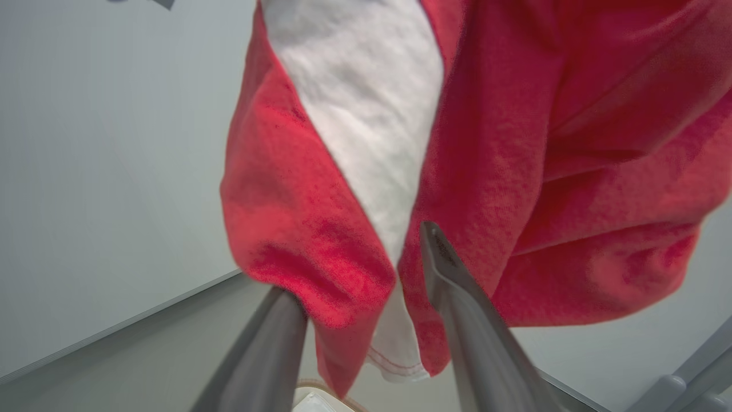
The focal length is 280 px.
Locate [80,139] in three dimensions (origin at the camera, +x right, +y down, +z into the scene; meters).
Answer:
(-0.417, -0.096, 0.394)

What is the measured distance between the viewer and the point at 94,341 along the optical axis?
1.734ft

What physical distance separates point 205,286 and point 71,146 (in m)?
0.416

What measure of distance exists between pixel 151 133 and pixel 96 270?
266mm

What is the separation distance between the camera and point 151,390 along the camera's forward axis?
52.4cm

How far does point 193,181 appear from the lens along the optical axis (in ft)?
1.838

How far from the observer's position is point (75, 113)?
376 mm

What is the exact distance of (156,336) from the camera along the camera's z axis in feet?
2.051

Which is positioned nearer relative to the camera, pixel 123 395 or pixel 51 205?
pixel 51 205

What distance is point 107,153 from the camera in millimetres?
428

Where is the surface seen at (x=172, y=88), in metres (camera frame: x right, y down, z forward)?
(-0.323, -0.196, 0.462)

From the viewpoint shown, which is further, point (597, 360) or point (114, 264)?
point (597, 360)

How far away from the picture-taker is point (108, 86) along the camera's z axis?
394 millimetres

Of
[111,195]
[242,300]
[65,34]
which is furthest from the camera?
[242,300]

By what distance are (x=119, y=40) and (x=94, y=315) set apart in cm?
48.7

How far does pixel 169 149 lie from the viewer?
0.501 metres

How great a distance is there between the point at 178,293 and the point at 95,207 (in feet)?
0.911

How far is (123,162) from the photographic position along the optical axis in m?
0.451

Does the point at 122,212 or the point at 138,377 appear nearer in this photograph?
the point at 122,212

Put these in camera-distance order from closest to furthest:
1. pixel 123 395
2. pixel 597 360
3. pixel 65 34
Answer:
pixel 65 34, pixel 123 395, pixel 597 360

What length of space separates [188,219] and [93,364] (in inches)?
13.75

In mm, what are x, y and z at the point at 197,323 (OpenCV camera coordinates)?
(-409, 288, 674)

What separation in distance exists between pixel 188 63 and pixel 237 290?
1.909 feet
